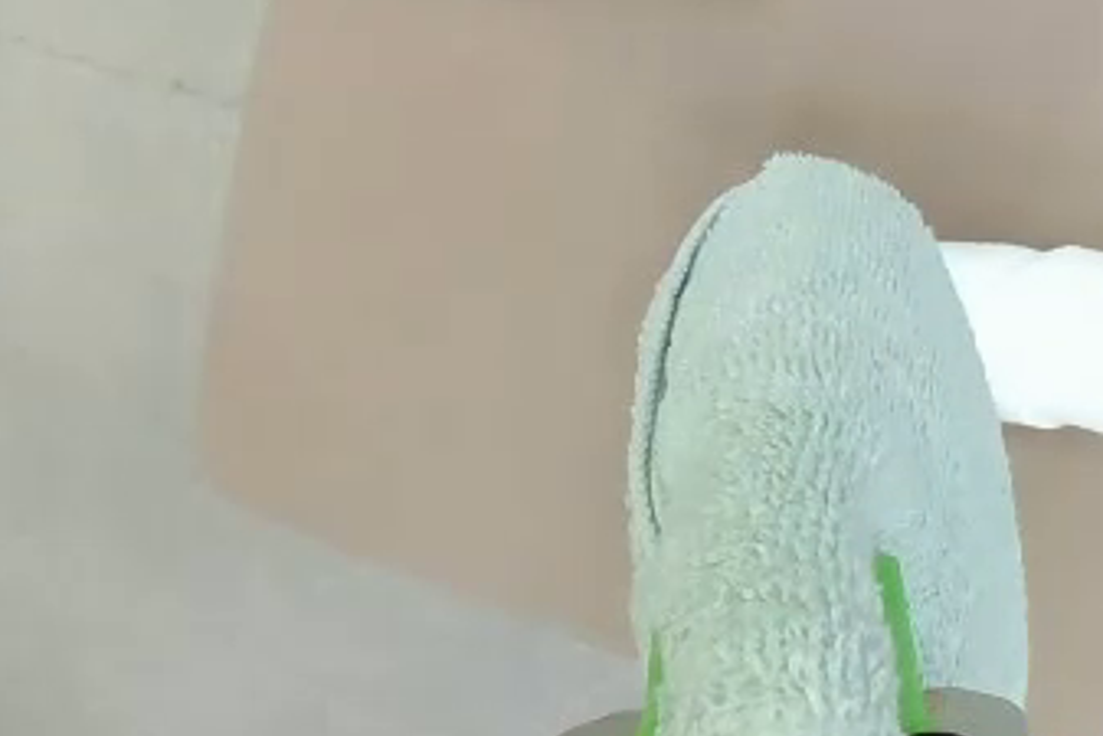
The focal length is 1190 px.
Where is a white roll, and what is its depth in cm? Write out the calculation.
Pixel: (1078, 328)
Edge pixels: (1057, 425), (1063, 248)
Apparent size = sqrt((1063 - 1057)^2 + (425 - 248)^2) = 177 px
Real size: about 8.5 cm
Distance from the camera = focal length * real size / apparent size = 1190 * 8.5 / 177 = 57.1 cm
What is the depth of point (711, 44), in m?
0.595
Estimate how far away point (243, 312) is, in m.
0.682
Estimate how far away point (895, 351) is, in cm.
16.9
